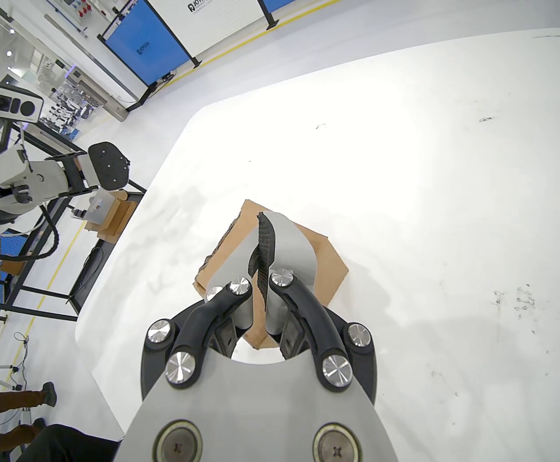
- Range to point 439,57?
- I'd say 0.233 metres.
- Tell me the distance from the camera to point 339,306.
- Depth: 0.180 metres.
- Depth check: which is nearer the camera, point 312,151 or point 472,118?
- Looks like point 472,118.
- Which one is more in the foreground, point 337,180 or point 209,159?
- Looks like point 337,180.
